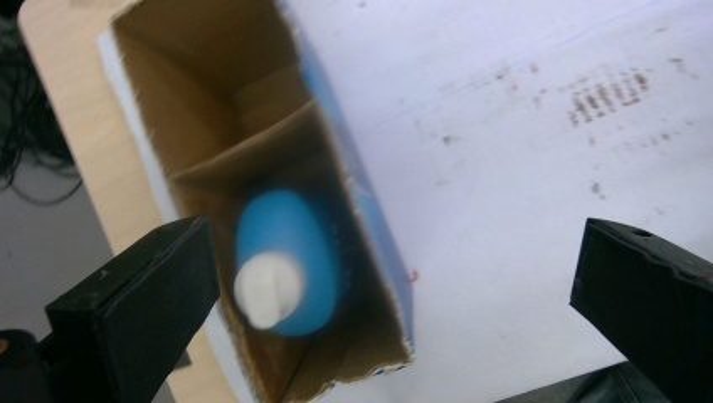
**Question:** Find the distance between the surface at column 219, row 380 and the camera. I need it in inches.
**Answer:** 15.7 inches, roughly.

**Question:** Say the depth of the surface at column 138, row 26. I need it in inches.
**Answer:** 8.7 inches or so.

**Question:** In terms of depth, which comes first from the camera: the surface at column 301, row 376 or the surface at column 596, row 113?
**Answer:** Going with the surface at column 301, row 376.

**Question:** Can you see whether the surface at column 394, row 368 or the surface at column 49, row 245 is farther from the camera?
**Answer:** The farther one is the surface at column 49, row 245.

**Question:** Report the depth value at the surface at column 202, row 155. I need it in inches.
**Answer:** Roughly 10.0 inches from the viewpoint.

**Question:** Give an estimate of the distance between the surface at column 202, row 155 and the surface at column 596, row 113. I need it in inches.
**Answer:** Just about 13.5 inches.

